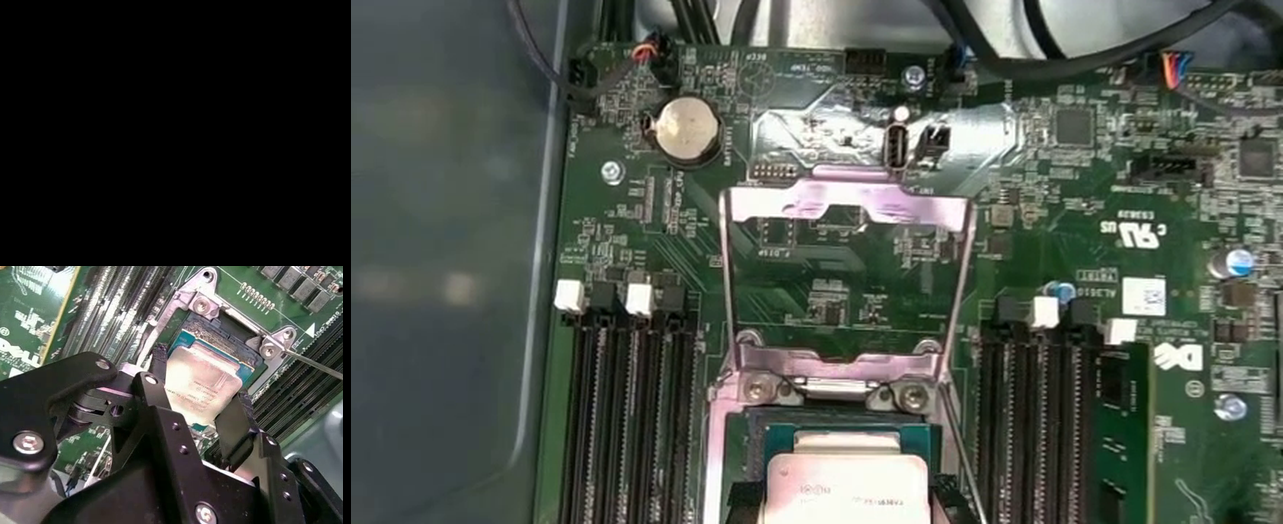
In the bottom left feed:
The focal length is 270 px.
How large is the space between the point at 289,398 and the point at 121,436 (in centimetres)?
11.8

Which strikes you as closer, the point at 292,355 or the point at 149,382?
the point at 149,382

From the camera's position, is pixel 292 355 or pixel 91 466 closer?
pixel 292 355

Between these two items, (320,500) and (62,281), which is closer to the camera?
(320,500)

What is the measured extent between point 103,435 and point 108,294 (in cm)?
10.2

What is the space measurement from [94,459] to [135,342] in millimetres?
109

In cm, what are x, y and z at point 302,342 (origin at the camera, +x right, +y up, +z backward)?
(7.6, 3.0, -15.4)

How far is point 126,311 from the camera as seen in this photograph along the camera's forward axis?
0.147 meters

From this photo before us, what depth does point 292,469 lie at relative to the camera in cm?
11.1

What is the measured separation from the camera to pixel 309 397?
0.173 meters

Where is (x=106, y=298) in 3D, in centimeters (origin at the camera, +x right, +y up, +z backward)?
(-3.4, 5.0, -14.3)

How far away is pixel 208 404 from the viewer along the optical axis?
0.154 metres

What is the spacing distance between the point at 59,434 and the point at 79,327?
3.07 inches

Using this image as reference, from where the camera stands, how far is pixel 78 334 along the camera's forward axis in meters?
0.154

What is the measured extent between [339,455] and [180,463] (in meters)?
0.136

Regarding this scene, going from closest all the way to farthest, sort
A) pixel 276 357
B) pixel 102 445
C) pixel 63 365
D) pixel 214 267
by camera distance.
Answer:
pixel 63 365, pixel 214 267, pixel 276 357, pixel 102 445

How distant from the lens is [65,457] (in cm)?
21.6

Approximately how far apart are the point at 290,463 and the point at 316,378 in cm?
7.6

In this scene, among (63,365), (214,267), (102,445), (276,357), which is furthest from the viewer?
(102,445)

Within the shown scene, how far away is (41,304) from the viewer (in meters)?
0.149

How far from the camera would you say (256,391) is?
0.172 m

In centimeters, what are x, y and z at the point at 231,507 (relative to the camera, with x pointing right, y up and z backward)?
(1.7, -3.2, -7.6)

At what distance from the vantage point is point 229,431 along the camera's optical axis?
0.140m
